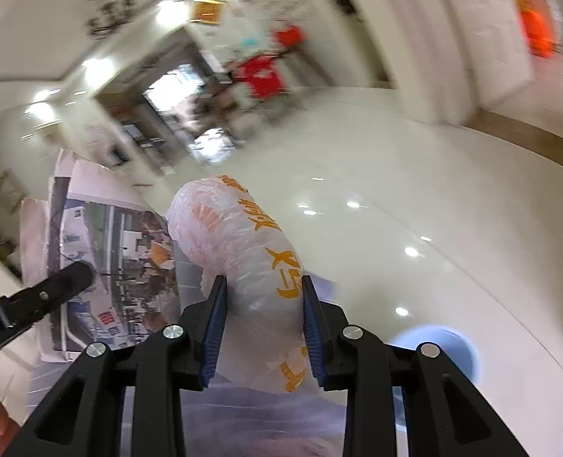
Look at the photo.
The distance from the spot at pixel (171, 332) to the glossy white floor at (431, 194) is one hundred twenty-three centimetres.
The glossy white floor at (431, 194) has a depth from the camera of one hundred five centimetres.
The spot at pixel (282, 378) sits twelve centimetres from the camera.
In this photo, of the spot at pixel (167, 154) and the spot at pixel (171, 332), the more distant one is the spot at pixel (167, 154).
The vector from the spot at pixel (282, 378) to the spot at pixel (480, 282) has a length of eighty-eight centimetres.
